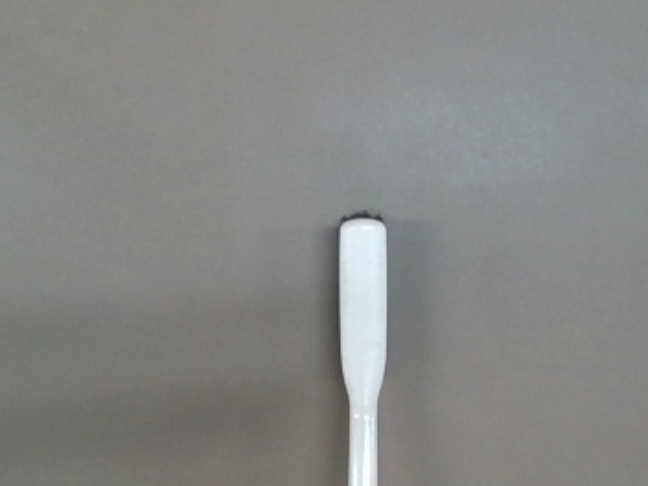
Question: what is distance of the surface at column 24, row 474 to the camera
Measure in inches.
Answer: 25.8

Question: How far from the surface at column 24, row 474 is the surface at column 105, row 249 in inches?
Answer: 8.8

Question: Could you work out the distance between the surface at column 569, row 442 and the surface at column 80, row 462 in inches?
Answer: 17.6

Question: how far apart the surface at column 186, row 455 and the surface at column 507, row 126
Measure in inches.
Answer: 16.2

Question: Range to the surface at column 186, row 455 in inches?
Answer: 25.5

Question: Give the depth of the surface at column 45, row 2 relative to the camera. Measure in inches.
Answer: 24.7

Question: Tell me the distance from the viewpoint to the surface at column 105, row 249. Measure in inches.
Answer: 25.1

